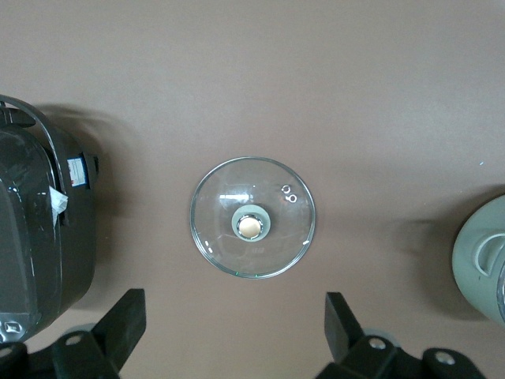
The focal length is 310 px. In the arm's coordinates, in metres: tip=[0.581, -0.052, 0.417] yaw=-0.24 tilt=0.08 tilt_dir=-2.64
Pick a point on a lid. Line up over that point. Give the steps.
Lid: pixel (253, 211)
Spot straight below the gripper: (262, 194)
Gap right in the picture ≈ -0.016 m
Gap up in the picture ≈ -0.024 m
Picture right, in the arm's axes = (cos(yaw), sin(yaw)) = (cos(-0.24), sin(-0.24)) = (0.971, -0.238)
Picture up, in the arm's axes = (-sin(yaw), cos(yaw)) = (0.238, 0.971)
Move = gap right × picture right + gap up × picture up = -0.016 × (0.971, -0.238) + (-0.024) × (0.238, 0.971) = (-0.021, -0.019) m
Target = tip + move = (0.581, -0.052) + (-0.021, -0.019) = (0.560, -0.071) m
Distance to move = √((-0.021)² + (-0.019)²) = 0.028 m
Lined up before the move (within 0.02 m)? 0.028 ≥ 0.02, so no
